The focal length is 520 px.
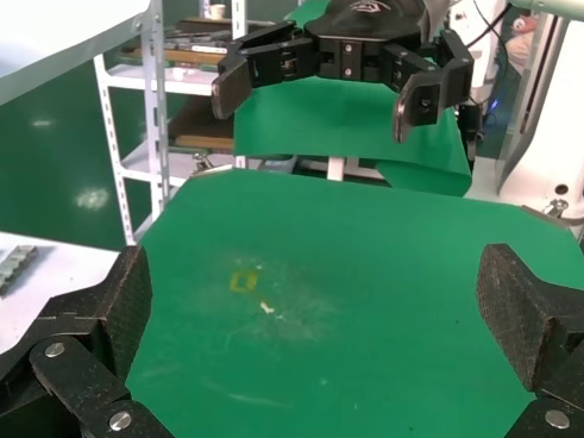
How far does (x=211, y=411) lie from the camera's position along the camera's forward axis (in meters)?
0.484

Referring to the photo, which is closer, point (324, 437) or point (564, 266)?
point (324, 437)

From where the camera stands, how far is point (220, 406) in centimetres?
48.8

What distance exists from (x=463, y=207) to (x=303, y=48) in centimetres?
58.3

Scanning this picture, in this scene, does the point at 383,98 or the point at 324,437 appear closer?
the point at 324,437

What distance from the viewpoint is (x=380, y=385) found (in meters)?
0.527

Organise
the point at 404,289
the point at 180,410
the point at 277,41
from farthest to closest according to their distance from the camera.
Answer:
the point at 404,289, the point at 180,410, the point at 277,41

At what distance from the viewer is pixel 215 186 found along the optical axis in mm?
850

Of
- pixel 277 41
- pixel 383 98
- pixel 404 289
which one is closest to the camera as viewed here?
pixel 277 41

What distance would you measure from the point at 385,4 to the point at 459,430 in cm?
38.3

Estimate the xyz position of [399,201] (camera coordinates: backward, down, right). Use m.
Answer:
(-0.850, -0.028, 0.174)

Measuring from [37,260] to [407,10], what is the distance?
2.351ft

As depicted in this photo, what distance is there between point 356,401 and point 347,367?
0.044 m

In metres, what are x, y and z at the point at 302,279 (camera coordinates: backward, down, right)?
(-0.662, 0.077, 0.013)

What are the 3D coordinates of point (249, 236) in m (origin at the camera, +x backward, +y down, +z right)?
(-0.732, 0.025, -0.061)

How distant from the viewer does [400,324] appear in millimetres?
606

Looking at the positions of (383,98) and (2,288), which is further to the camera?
(383,98)

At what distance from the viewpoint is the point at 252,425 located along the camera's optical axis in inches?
18.69

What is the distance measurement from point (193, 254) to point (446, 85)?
1.506 feet

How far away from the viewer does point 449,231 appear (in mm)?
786

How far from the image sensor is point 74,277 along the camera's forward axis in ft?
2.611

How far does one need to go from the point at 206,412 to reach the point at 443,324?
0.967ft

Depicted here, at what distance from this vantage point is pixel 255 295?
0.628m
